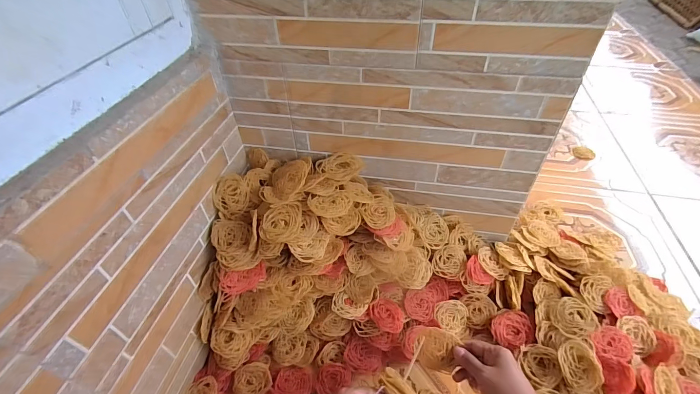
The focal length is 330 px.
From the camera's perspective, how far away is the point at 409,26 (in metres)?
0.417

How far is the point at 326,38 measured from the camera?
448 millimetres

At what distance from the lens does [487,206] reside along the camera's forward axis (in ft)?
1.964

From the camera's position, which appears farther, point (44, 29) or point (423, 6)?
point (423, 6)

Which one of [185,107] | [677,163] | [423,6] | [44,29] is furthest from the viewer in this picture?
[677,163]

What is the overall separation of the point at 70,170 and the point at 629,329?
0.771m

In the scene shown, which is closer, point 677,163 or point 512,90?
point 512,90

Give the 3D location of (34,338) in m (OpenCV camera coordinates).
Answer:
(-0.274, 0.123, 0.288)

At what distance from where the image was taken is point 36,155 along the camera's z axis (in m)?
0.293

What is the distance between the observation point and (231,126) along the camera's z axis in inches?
22.01

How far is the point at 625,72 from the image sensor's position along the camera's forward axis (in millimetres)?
1323

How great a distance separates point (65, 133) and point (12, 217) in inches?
3.67

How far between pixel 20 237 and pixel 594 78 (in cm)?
174.3

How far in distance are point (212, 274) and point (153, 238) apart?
134 millimetres

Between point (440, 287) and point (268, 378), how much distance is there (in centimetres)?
32.5

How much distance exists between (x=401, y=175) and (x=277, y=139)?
0.755 ft

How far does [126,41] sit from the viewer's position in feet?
1.199

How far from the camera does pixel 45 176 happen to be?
0.282 m

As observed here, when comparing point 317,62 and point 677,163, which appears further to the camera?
point 677,163

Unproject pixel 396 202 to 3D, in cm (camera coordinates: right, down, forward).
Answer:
(8.8, 1.0, 62.8)

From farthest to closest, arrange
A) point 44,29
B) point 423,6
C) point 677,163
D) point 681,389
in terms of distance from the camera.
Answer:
point 677,163
point 681,389
point 423,6
point 44,29

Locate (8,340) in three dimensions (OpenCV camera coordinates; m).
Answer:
(-0.277, 0.116, 0.269)

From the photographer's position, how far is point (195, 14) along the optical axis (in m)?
0.463
